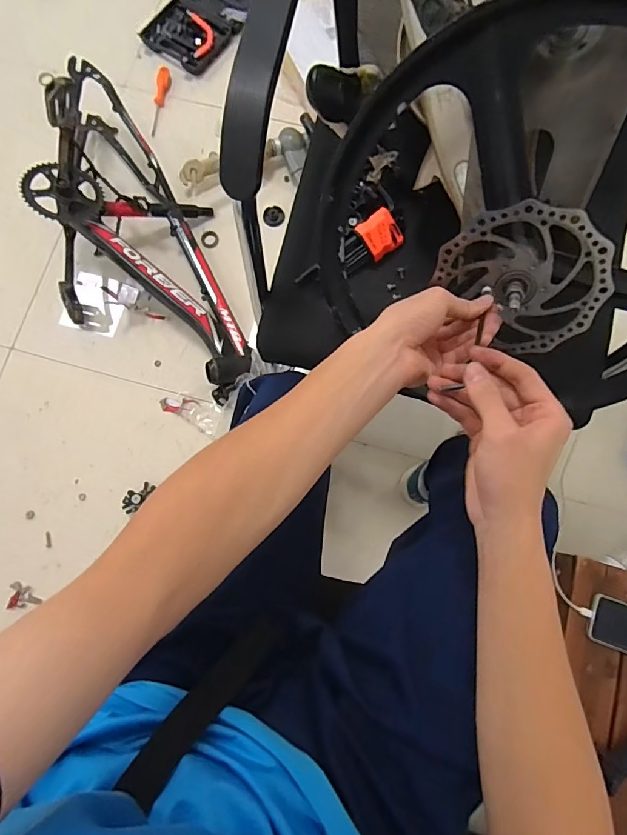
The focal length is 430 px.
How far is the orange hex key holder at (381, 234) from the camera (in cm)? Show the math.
Edge pixels: (370, 215), (394, 251)
Actual size ≈ 6.0 cm
Size in pixels = √((394 - 370)² + (251 - 215)²) = 43 px
Distance from the camera = focal length × actual size / size in pixels = 430 × 6.0 / 43 = 60.0 cm
